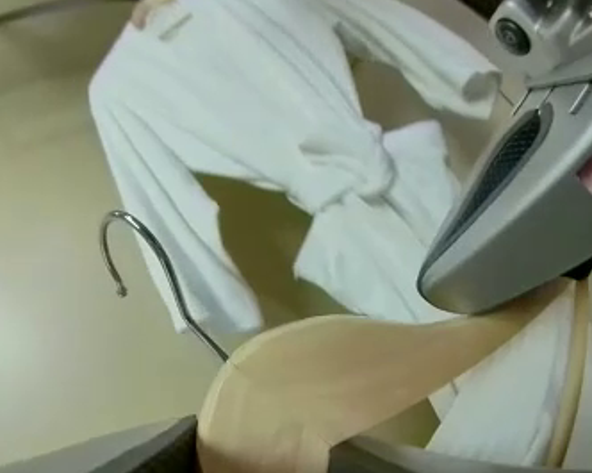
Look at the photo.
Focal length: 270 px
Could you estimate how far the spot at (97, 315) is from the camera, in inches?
about 14.2in
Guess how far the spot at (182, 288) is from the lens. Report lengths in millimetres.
about 297mm
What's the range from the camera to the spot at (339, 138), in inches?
about 12.9in
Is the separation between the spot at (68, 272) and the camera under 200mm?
no
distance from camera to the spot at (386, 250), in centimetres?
about 30.3cm
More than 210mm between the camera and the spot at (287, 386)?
no
